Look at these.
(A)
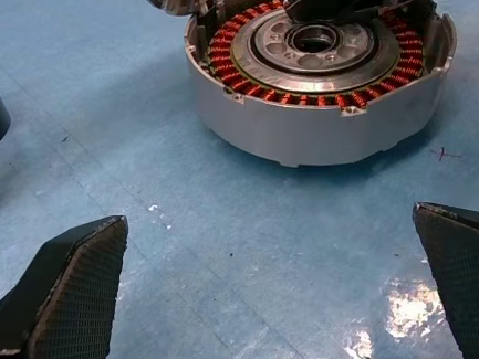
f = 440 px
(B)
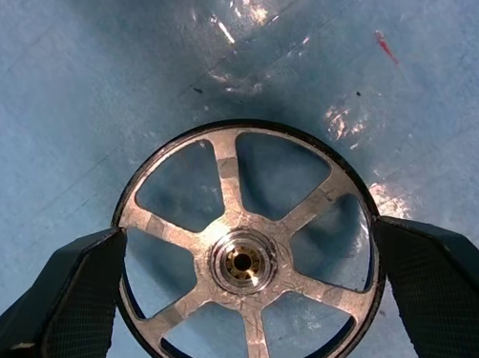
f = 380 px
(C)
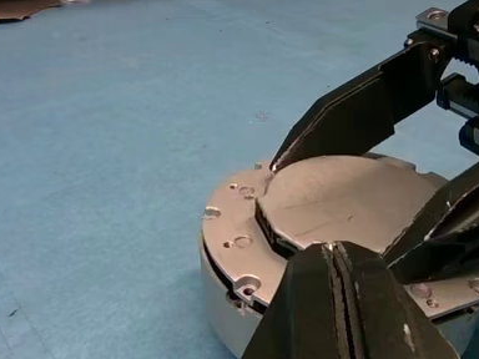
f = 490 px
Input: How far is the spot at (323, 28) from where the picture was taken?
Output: 0.489 m
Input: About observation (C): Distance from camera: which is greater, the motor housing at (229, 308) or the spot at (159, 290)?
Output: The spot at (159, 290)
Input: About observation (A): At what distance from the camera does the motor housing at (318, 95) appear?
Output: 0.143 m
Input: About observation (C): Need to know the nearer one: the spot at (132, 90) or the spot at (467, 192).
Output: The spot at (467, 192)
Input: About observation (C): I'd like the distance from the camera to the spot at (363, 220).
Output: 0.137 m
